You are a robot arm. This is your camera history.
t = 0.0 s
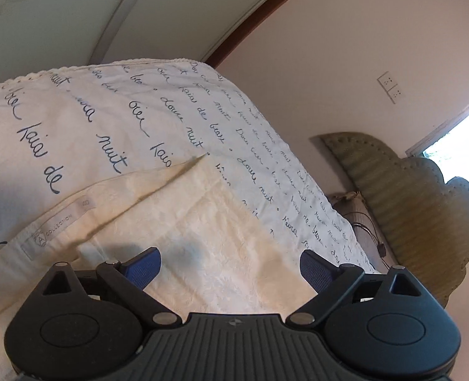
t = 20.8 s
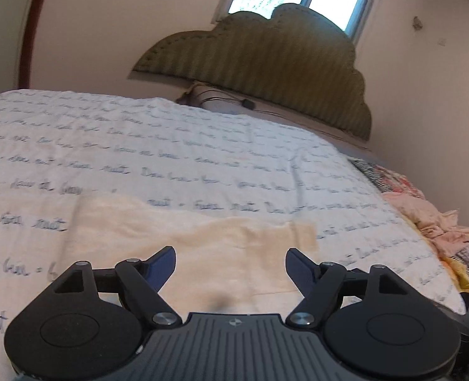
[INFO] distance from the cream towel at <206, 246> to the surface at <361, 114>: 88.1 in
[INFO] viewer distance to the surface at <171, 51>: 46.2 in
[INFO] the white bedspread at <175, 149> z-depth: 17.6 in
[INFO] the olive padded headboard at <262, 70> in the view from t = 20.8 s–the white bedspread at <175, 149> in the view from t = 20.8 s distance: 48.8 in
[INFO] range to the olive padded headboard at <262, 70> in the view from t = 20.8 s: 55.5 in
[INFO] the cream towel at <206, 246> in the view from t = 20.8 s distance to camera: 9.6 in
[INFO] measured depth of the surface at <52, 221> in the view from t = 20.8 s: 8.1 in
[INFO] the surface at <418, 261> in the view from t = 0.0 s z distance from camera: 50.8 in
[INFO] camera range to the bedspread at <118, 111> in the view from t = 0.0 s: 9.2 in
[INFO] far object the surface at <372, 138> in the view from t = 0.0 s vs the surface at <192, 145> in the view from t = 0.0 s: the surface at <372, 138> in the view from t = 0.0 s
